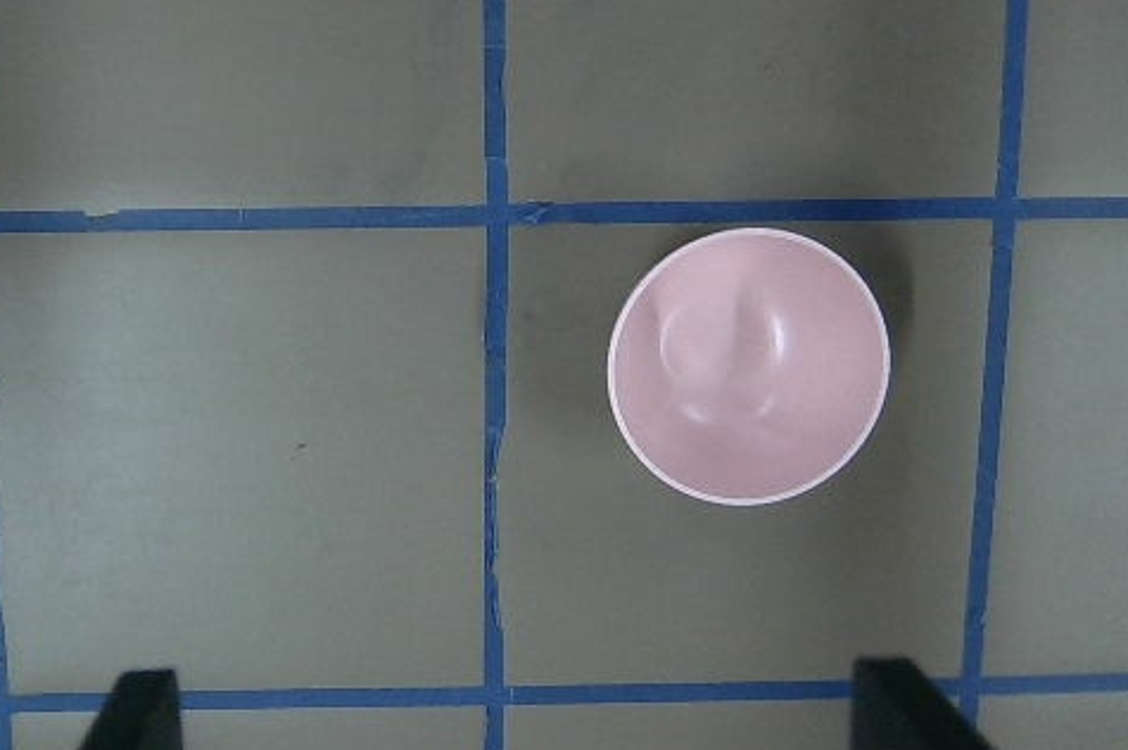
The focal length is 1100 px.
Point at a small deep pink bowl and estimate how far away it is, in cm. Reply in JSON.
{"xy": [746, 354], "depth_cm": 52.0}
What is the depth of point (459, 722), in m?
0.55
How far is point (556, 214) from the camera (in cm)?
51.3
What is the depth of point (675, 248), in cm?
51.6
